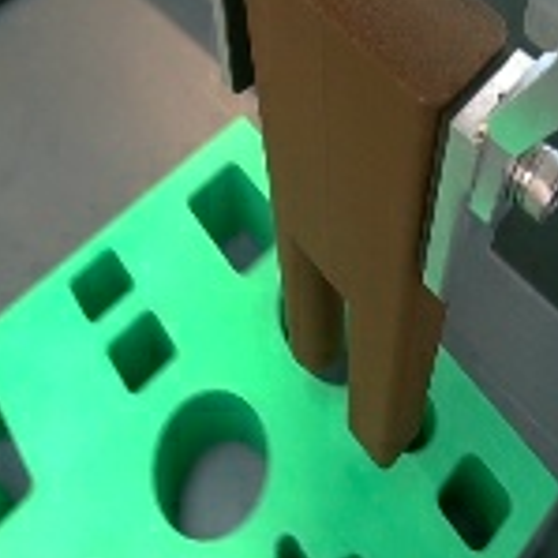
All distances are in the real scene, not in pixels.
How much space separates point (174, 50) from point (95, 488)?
276 mm

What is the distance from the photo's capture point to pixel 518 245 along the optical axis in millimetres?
341

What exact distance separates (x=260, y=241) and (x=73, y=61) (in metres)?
0.20

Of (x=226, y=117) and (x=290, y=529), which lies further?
(x=226, y=117)

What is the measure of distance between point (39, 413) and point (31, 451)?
0.54 inches

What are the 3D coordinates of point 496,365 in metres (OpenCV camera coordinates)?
(0.125, 0.037, 0.328)

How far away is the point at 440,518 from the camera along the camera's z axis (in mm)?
249

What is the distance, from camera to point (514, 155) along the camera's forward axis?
10.0 cm

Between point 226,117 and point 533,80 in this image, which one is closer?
point 533,80

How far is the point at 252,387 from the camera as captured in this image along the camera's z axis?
28.0cm

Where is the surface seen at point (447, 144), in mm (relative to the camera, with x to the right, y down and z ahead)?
(31, -19, 107)

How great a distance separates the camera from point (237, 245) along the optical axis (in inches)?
14.90

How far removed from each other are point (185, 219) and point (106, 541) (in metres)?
0.13

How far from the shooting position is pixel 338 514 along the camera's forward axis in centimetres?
25.3

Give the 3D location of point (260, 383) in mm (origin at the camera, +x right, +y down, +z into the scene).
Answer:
(-8, 37, 281)

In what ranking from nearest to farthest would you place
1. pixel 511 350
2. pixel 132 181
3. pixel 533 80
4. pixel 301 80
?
pixel 533 80
pixel 301 80
pixel 511 350
pixel 132 181

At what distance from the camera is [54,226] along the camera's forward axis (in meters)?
0.39

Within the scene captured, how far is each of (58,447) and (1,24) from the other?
0.32 meters

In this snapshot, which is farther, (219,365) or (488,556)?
(219,365)

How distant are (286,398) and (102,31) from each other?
304 millimetres

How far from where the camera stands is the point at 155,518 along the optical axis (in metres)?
0.26

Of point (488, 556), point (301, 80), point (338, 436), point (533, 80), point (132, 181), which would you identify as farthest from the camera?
point (132, 181)

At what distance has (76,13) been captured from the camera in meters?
0.48
